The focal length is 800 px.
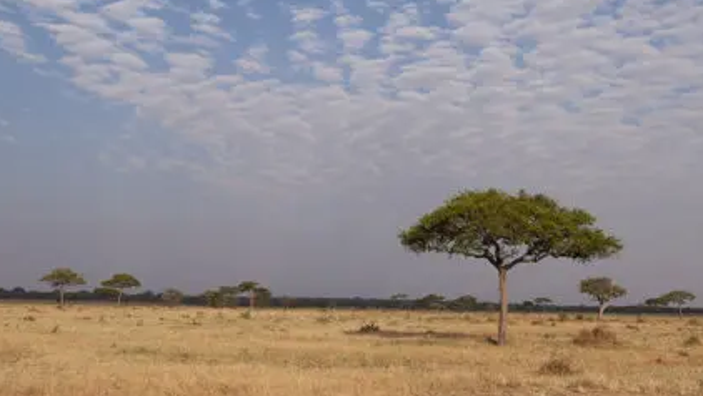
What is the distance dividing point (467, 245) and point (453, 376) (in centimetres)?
1793

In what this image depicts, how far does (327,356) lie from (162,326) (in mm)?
23218

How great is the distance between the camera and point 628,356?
29.7 m

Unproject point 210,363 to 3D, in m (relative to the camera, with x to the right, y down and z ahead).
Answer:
(-4.33, 5.09, 25.14)

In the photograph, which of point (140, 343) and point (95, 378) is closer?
point (95, 378)

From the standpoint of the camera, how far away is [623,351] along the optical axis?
3217 cm

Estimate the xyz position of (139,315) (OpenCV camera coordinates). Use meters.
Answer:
(-17.93, 9.89, 68.72)

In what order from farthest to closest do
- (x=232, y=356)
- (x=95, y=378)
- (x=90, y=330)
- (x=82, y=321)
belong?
(x=82, y=321)
(x=90, y=330)
(x=232, y=356)
(x=95, y=378)

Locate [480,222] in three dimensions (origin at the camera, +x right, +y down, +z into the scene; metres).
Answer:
(5.97, 1.11, 37.12)

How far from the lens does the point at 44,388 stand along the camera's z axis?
1645 cm

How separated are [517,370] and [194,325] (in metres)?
32.6

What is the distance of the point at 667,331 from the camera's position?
54254 millimetres

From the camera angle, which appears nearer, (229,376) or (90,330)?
(229,376)

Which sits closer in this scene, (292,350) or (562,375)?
(562,375)

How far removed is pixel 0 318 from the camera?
5710 cm

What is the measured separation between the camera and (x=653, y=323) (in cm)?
7396

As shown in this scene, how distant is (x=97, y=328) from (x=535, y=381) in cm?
3271

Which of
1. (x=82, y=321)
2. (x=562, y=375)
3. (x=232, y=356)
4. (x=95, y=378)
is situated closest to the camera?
(x=95, y=378)

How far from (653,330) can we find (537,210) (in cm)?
2359

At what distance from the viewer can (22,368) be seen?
2214 centimetres

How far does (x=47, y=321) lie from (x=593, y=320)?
50026mm

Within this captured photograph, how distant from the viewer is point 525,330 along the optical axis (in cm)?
5159

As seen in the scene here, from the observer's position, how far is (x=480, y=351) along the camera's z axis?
31.6 m
